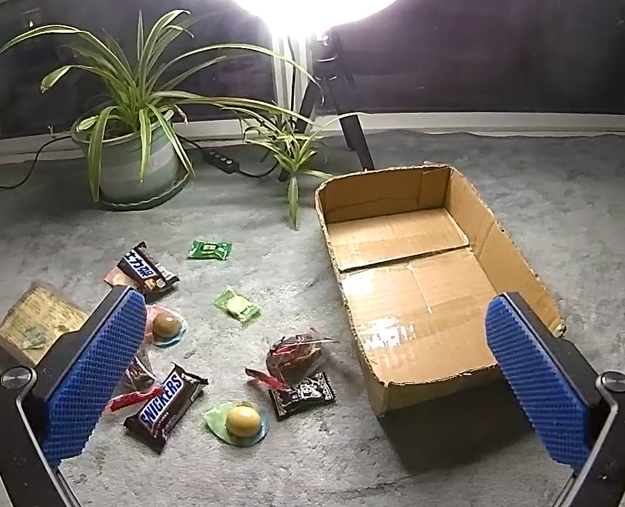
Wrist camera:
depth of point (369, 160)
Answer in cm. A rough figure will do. That's 53 cm.
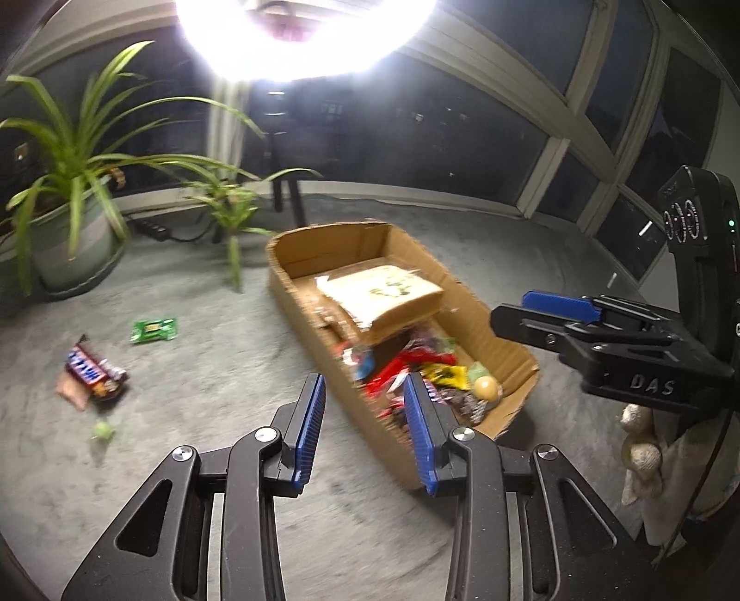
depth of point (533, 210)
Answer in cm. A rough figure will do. That's 80 cm.
